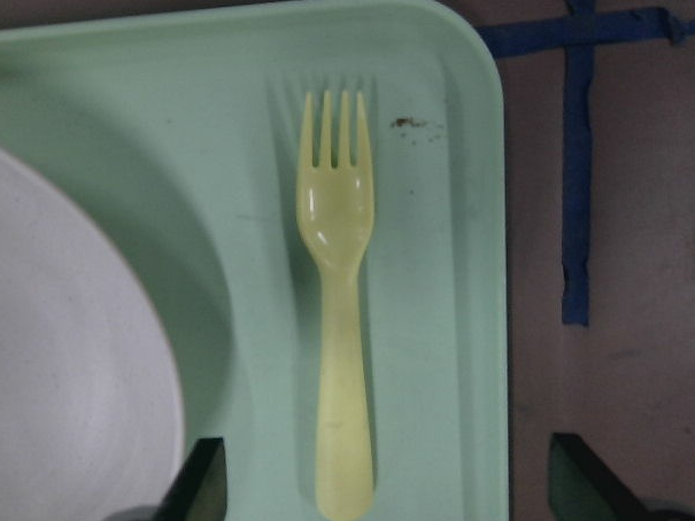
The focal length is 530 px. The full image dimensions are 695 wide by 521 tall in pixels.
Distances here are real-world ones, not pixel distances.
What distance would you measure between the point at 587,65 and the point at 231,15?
11.5 centimetres

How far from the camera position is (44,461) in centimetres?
19.6

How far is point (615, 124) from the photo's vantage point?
0.591 feet

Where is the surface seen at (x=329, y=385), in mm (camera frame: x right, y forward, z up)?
(-7, 193, -45)

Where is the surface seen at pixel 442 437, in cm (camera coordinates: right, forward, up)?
(3.7, 20.7, -6.9)

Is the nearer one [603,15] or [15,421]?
[603,15]

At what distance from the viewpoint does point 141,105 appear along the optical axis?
166mm

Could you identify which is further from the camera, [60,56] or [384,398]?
[384,398]

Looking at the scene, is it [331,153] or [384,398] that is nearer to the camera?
[331,153]

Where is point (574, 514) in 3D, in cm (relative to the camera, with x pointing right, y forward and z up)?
(5.5, 13.0, -6.2)

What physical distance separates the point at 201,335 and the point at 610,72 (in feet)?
0.54

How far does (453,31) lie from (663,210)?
10.1 cm

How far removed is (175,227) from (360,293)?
6.7cm

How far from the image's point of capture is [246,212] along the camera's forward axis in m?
0.18

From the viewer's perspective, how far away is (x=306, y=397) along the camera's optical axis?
0.20m

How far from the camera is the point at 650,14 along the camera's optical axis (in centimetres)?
17.1

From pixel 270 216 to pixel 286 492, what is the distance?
4.35 inches

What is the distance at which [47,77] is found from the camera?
6.36 inches

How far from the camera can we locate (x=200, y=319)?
18.7cm

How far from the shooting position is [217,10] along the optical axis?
0.16 m

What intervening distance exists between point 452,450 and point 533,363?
0.154 feet
